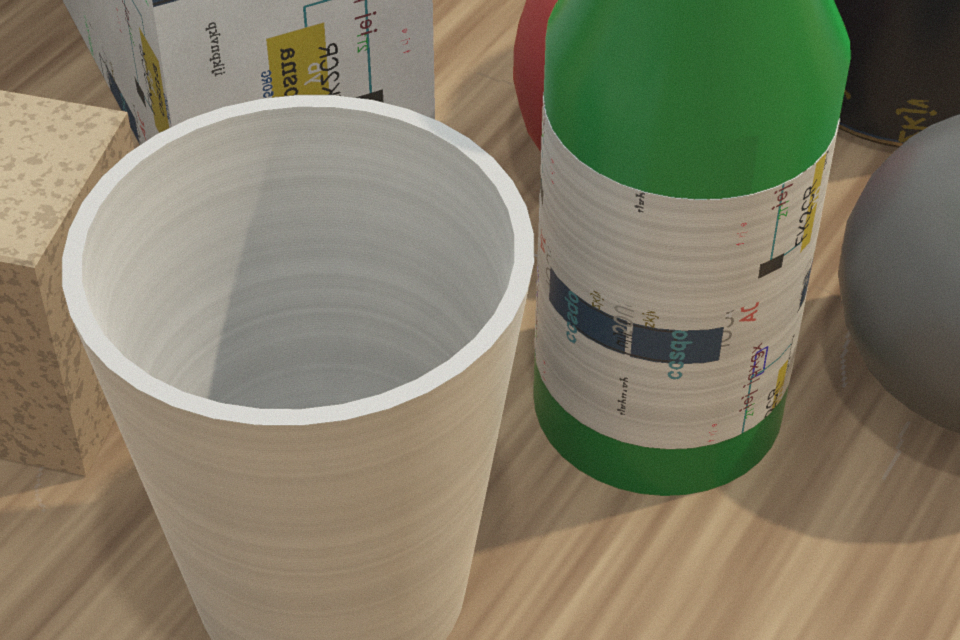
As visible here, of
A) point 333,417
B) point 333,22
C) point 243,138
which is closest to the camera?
point 333,417

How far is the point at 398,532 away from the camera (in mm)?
294

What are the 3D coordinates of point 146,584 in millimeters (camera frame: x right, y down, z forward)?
(-64, 51, 352)

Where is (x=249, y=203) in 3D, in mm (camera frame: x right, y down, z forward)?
(-41, -20, 320)

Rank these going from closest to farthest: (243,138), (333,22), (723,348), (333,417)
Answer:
(333,417) → (243,138) → (723,348) → (333,22)

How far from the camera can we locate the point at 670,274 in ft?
1.056

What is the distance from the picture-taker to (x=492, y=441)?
0.304 metres

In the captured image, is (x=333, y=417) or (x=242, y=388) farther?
(x=242, y=388)

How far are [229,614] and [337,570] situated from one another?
31 millimetres

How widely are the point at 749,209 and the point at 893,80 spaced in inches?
4.97

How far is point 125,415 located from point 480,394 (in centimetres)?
5.5

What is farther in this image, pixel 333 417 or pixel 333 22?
pixel 333 22

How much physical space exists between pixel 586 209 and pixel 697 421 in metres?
0.054

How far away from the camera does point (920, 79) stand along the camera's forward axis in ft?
1.377

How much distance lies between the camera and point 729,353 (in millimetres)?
338

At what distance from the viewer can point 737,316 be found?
0.331 m

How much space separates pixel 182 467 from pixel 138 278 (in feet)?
0.142

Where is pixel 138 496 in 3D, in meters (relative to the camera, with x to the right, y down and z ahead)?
(-0.069, 0.036, 0.367)

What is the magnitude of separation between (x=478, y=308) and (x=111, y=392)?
2.66 inches

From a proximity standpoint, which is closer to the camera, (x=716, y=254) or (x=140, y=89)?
(x=716, y=254)

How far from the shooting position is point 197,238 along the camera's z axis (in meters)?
0.318

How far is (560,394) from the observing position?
1.187ft

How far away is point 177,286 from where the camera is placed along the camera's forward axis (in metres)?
0.320
